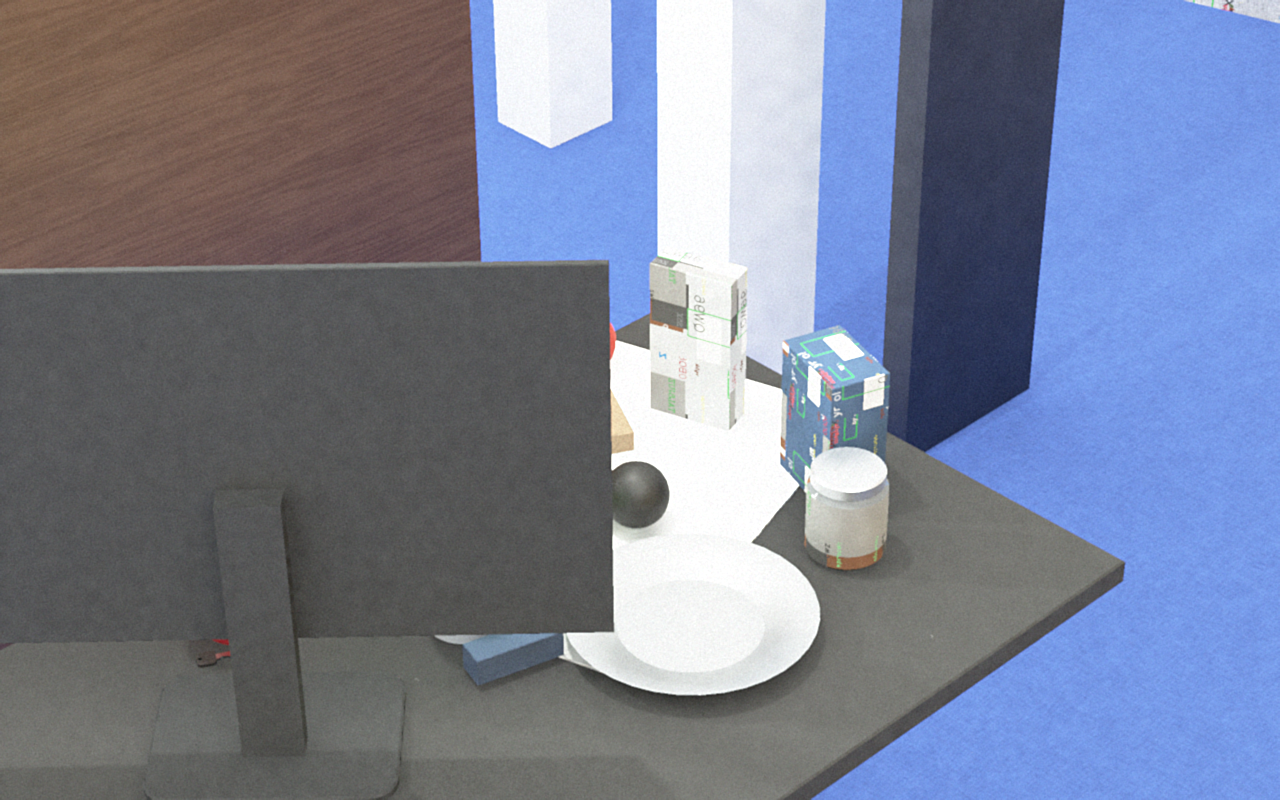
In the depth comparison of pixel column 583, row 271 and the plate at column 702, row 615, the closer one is pixel column 583, row 271.
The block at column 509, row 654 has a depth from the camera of 2.42 metres.
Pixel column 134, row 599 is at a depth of 2.26 metres.
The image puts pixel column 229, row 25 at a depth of 2.77 metres.
